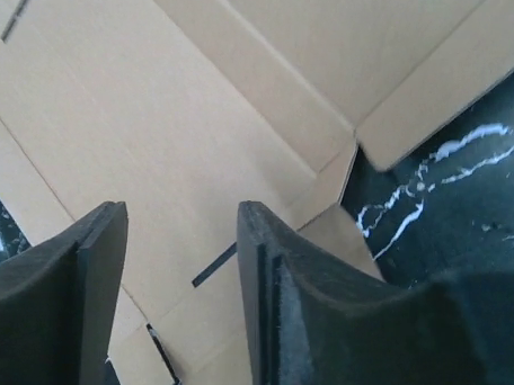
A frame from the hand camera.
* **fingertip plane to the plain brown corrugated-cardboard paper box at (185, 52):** 11.6 centimeters.
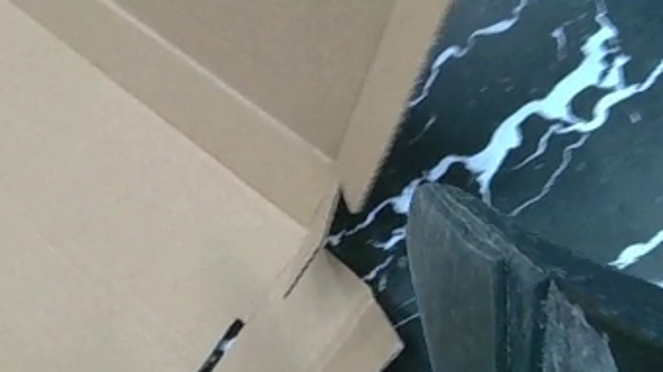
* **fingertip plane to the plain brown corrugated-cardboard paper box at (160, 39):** 12.2 centimeters.
